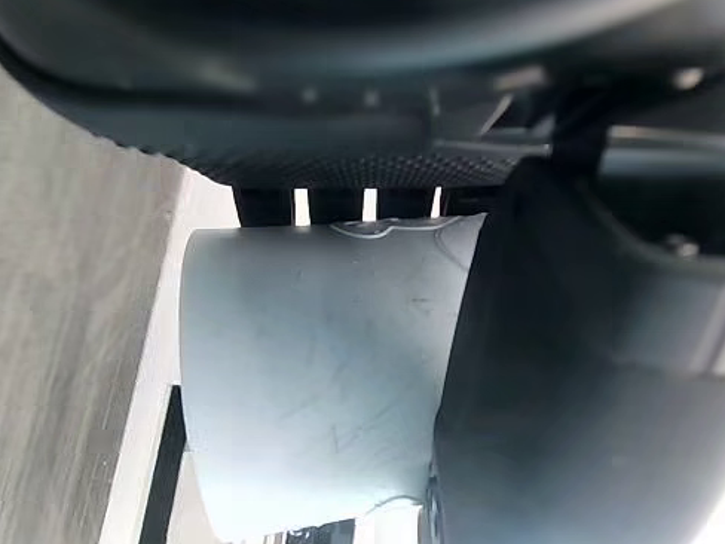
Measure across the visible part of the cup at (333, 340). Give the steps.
Physical size ≈ 6.0 cm
Endpoints: (327, 226), (343, 519)
Size in the image = sqrt((343 - 327)^2 + (519 - 226)^2) = 293 px
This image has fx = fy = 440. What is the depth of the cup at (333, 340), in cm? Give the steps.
Distance from the camera = focal length * physical size / size in the image = 440 * 6.0 / 293 = 9.0 cm
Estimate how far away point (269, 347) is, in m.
0.085
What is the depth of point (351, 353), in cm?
8.4
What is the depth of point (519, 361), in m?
0.055
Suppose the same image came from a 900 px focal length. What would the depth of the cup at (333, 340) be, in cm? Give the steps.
Distance from the camera = focal length * physical size / size in the image = 900 * 6.0 / 293 = 18.4 cm
